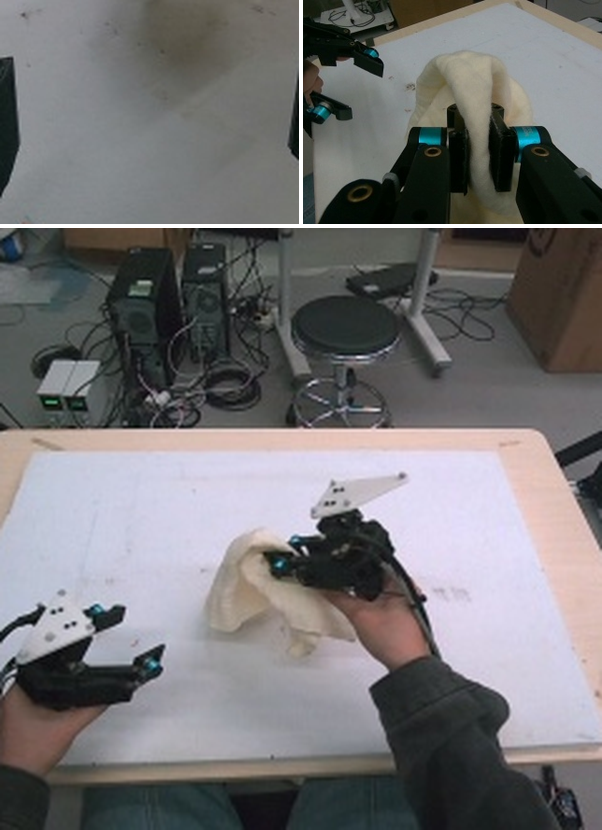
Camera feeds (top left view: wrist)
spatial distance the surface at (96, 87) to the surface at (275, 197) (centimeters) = 10.0
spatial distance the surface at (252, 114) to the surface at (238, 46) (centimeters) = 4.8
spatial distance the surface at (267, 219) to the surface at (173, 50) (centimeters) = 10.3
